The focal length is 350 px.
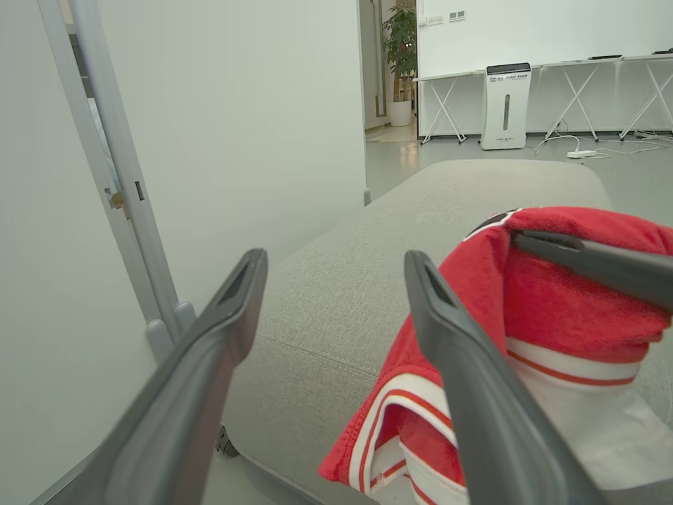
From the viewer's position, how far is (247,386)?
1.459ft

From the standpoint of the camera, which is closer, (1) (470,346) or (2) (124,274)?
(1) (470,346)

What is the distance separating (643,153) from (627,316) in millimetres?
3292

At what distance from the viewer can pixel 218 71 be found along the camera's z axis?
0.702 m

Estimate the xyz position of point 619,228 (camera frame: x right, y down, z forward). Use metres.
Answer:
(0.128, -0.011, 0.155)

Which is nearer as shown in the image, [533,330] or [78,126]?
[533,330]

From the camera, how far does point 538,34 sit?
2.961 metres

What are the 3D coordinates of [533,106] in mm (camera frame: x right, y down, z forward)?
(1861, -1380, 3208)

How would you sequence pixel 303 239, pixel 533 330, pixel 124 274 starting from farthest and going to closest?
1. pixel 303 239
2. pixel 124 274
3. pixel 533 330

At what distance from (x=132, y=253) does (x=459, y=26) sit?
3.822m

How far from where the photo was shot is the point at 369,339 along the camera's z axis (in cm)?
39.0

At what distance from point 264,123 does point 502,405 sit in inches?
35.00

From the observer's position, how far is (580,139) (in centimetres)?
310.7

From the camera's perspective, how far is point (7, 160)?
424mm

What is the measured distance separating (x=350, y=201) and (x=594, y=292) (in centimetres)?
117.3

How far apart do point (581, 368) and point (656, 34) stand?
376.6cm

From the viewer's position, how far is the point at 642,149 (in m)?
2.630

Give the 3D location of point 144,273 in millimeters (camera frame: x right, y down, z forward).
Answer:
(-355, 40, 625)

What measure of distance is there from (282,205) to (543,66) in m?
3.207

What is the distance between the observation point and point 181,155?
65.8 centimetres

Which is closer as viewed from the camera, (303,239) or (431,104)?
(303,239)

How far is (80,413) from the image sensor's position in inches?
21.63

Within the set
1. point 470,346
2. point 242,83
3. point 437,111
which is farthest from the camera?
point 437,111
